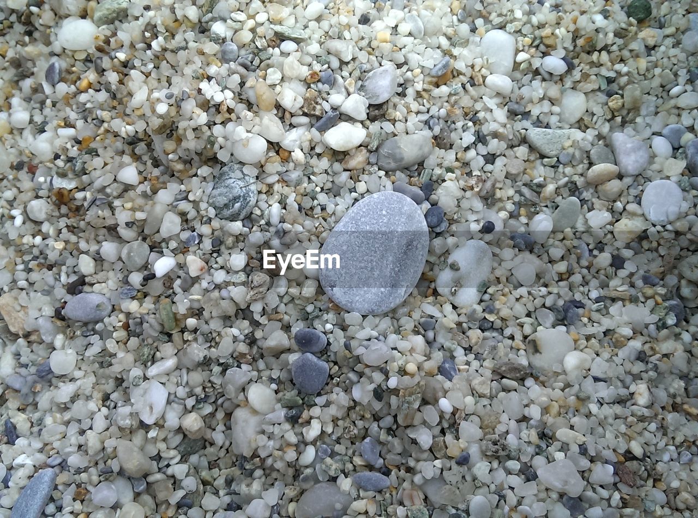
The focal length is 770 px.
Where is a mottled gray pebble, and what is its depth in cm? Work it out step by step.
Location: (233, 193)
Endpoints: (232, 221), (234, 163)
Size in pixels = sqrt((234 - 232)^2 + (221 - 163)^2) = 58 px
True size: about 1.9 cm
Distance = focal length * true size / size in pixels = 770 * 1.9 / 58 = 25.2 cm
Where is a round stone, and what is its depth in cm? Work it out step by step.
Location: (375, 254)
Endpoints: (348, 310), (405, 196)
Size in pixels = sqrt((405 - 348)^2 + (310 - 196)^2) = 127 px
True size: about 4.2 cm
Distance = focal length * true size / size in pixels = 770 * 4.2 / 127 = 25.5 cm
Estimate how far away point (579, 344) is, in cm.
25.2
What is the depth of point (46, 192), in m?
0.269
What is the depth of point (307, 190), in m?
0.255
